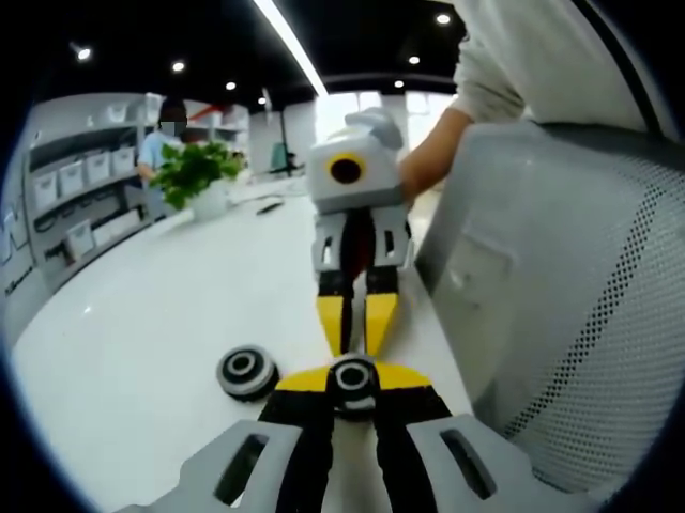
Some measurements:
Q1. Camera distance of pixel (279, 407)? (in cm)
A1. 7.1

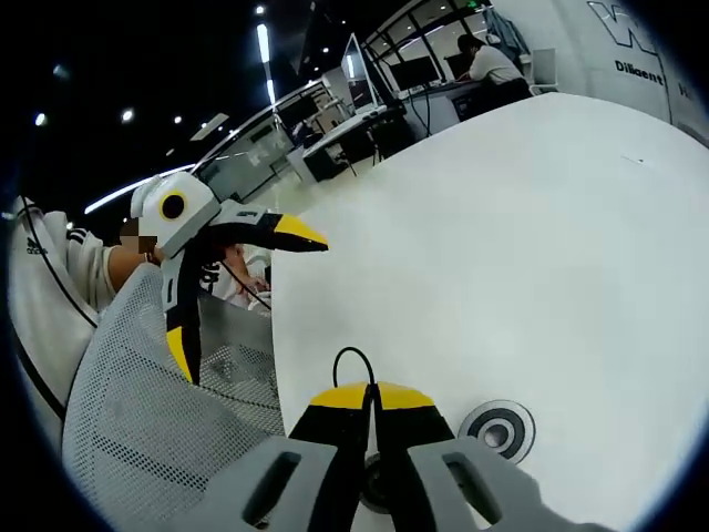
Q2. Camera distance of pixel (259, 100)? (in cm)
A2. 364.6

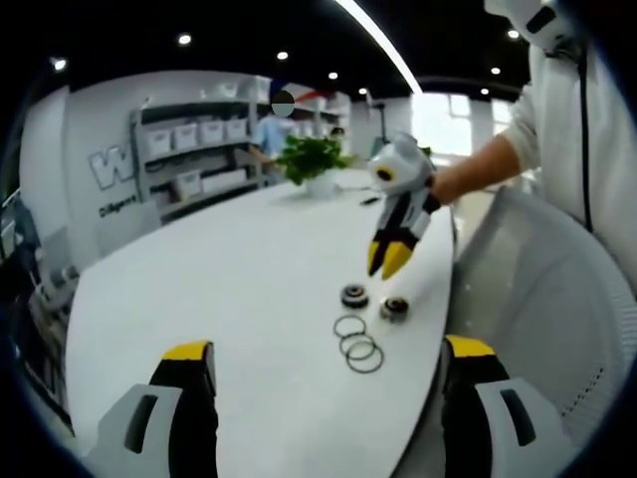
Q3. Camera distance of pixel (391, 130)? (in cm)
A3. 455.8

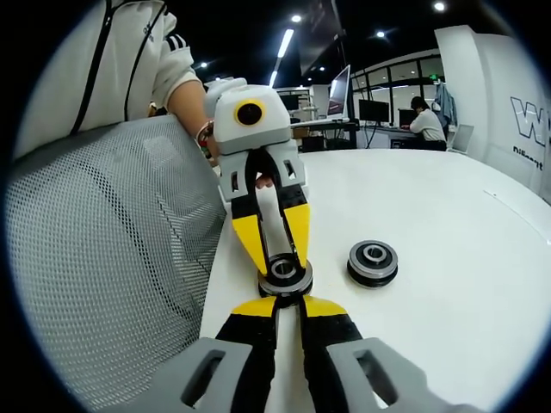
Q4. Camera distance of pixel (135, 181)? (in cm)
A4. 14.8

